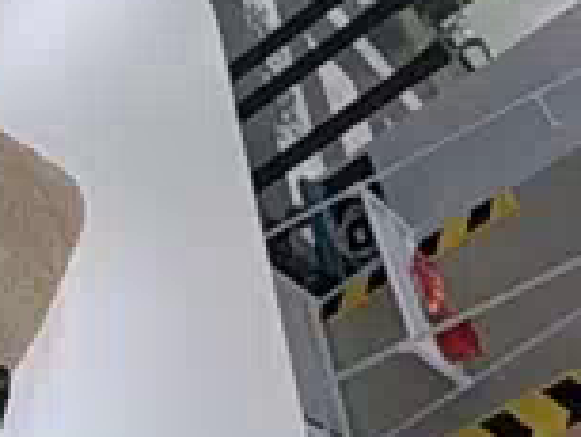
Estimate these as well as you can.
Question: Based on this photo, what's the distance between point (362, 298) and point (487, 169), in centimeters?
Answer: 56.6 cm

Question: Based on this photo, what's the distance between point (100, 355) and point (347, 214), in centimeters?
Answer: 243.9 cm

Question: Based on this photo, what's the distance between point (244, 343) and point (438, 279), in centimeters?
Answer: 174.4 cm

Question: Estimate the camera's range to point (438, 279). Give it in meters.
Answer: 2.258 m

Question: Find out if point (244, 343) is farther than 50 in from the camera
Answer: nope

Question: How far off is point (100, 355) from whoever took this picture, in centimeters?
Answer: 44.5 cm

